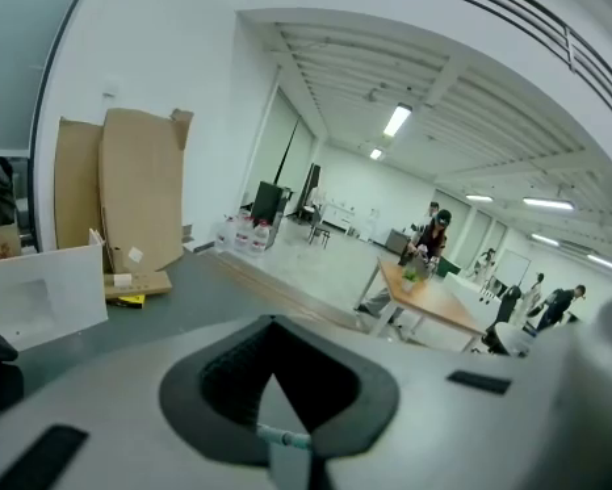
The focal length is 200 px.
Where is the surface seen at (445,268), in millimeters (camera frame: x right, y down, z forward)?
(4228, 791, 5541)

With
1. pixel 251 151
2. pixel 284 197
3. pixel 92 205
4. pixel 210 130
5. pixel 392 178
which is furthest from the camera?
pixel 392 178

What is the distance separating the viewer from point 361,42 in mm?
1382

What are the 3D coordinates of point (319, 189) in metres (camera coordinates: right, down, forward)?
(0.422, -1.597, 5.631)

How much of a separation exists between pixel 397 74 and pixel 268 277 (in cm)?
284.0

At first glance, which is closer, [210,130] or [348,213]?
[210,130]

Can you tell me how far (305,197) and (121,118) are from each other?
4.969m

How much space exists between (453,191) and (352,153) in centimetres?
324.5

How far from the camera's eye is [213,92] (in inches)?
52.49

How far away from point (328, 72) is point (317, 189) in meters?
3.386

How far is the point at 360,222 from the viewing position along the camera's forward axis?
584.8 cm

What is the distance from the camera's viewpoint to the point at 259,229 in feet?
9.365

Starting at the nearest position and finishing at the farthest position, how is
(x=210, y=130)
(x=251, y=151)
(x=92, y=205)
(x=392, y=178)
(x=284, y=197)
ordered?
(x=92, y=205), (x=210, y=130), (x=251, y=151), (x=284, y=197), (x=392, y=178)

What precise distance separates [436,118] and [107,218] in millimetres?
3867

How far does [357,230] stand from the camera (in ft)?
19.461

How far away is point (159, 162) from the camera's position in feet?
3.729

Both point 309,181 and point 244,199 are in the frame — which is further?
point 309,181

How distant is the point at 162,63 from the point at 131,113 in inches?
16.43

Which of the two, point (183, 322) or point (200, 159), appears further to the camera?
point (200, 159)

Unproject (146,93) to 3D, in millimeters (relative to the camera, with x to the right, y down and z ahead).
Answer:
(-1035, -987, 820)

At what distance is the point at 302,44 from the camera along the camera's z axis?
1589mm

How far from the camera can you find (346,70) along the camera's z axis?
1.944m

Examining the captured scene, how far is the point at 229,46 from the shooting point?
115.8 cm
